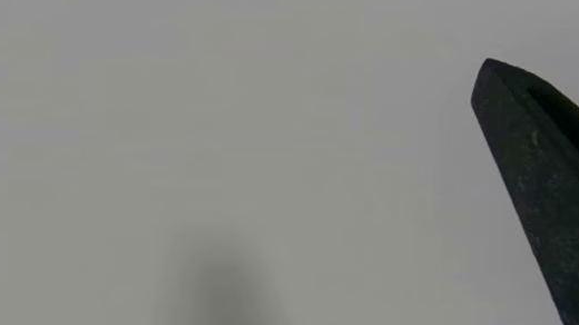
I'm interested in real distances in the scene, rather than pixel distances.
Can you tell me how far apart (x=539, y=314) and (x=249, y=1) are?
0.479 feet

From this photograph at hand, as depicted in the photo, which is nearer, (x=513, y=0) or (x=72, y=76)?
(x=72, y=76)

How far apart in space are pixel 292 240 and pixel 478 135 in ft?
0.241

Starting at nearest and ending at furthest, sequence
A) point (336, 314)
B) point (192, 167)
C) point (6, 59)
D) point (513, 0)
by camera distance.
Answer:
point (336, 314) < point (192, 167) < point (6, 59) < point (513, 0)

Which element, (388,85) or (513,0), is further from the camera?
(513,0)

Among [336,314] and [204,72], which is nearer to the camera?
[336,314]

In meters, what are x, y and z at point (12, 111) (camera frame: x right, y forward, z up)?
(-0.093, 0.231, 0.017)

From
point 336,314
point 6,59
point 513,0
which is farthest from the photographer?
point 513,0

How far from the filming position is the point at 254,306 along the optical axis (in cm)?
19.7

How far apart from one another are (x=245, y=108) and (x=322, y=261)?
61 mm

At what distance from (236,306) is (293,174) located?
0.049 m

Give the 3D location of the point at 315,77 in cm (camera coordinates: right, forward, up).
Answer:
(0.8, 25.4, 3.0)

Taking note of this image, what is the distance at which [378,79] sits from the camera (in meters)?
0.256

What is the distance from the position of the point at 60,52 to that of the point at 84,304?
0.102m

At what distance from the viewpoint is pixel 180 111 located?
23.8 cm

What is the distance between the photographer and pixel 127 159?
0.731ft

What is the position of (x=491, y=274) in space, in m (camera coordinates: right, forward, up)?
(0.053, 0.212, -0.030)

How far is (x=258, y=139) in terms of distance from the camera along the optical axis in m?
0.234

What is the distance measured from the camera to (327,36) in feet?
0.881

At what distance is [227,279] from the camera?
0.660 ft

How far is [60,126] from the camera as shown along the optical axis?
9.00 inches

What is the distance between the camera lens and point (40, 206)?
8.21 inches

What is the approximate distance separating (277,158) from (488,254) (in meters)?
0.065
